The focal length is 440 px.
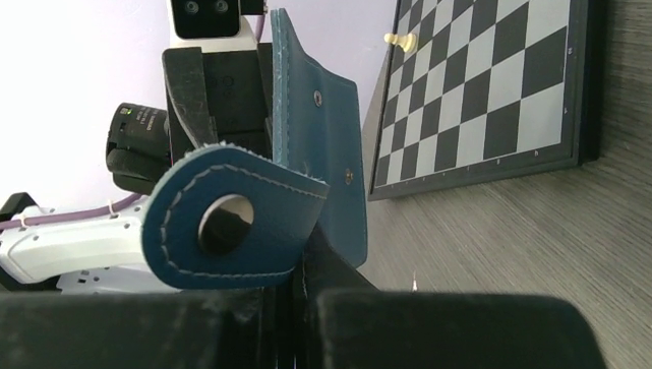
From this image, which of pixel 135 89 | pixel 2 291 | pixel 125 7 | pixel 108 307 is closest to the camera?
pixel 108 307

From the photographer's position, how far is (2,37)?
63.6cm

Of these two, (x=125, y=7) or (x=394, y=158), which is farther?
(x=125, y=7)

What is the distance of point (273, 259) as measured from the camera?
0.266 ft

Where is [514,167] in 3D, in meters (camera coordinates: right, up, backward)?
(0.117, 0.011, -0.281)

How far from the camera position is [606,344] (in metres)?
0.22

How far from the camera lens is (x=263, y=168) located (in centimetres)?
7.6

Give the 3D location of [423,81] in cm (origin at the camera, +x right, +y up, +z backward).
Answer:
(9.6, 10.2, -44.0)

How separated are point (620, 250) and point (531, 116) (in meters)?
0.09

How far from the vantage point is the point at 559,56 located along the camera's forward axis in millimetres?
258

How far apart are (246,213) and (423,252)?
1.199 feet

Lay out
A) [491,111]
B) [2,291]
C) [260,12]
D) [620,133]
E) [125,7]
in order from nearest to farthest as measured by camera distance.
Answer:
1. [620,133]
2. [260,12]
3. [491,111]
4. [2,291]
5. [125,7]

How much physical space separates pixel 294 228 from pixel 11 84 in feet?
2.58

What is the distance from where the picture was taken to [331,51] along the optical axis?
0.70m

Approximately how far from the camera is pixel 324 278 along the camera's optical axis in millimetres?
85

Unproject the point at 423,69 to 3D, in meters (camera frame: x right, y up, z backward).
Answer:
(0.098, 0.116, -0.445)

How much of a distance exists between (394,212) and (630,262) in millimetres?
295

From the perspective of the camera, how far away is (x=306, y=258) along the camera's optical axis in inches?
3.74

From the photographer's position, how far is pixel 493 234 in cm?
32.2

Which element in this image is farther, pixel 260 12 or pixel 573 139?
pixel 260 12

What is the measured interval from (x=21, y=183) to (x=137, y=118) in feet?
1.89

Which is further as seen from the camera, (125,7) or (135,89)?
(135,89)

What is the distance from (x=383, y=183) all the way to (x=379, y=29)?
32.2 cm
